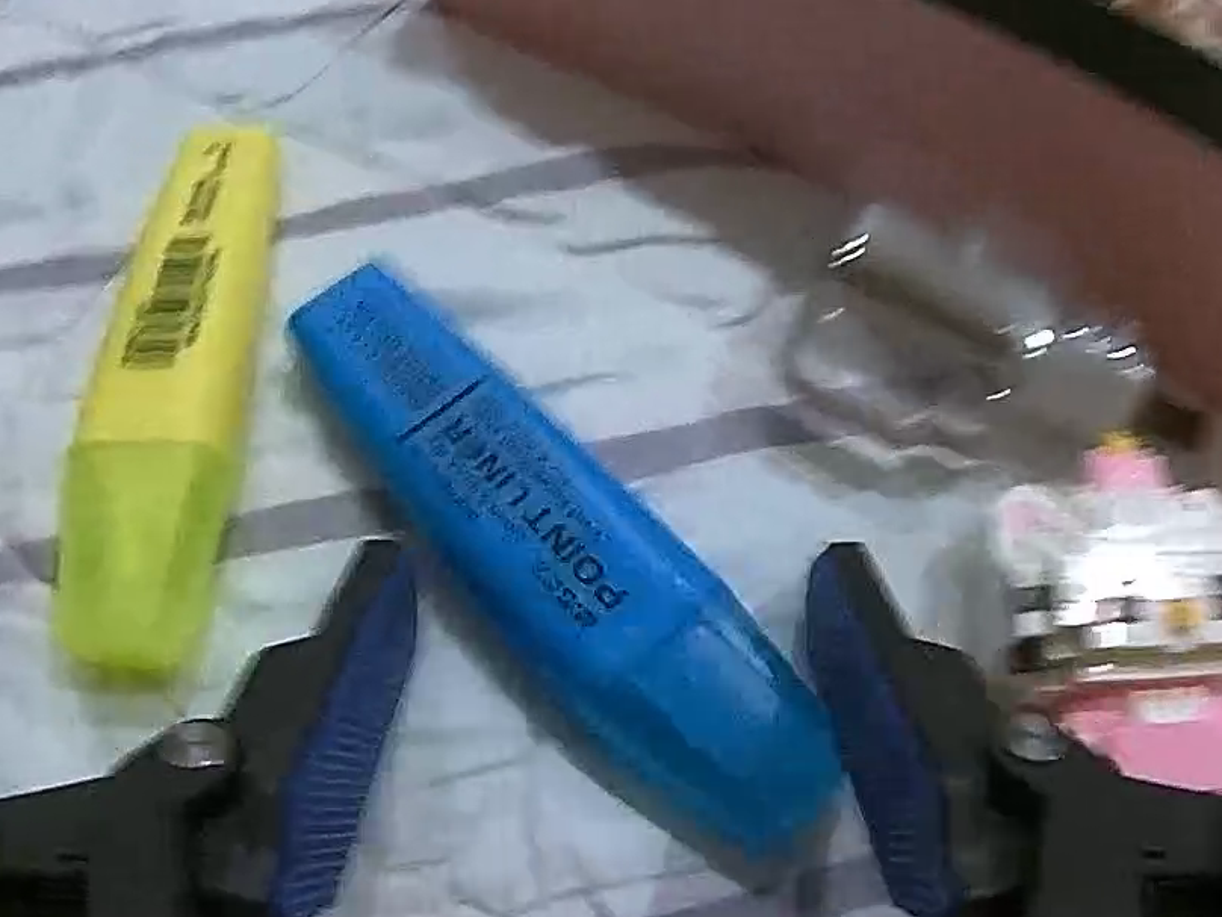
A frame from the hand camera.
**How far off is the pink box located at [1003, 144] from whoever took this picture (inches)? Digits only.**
5.5

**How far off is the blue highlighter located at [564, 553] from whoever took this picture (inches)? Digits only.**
4.4

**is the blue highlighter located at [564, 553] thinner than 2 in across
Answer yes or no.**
Yes

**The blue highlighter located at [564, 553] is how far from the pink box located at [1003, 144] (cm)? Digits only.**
9.4

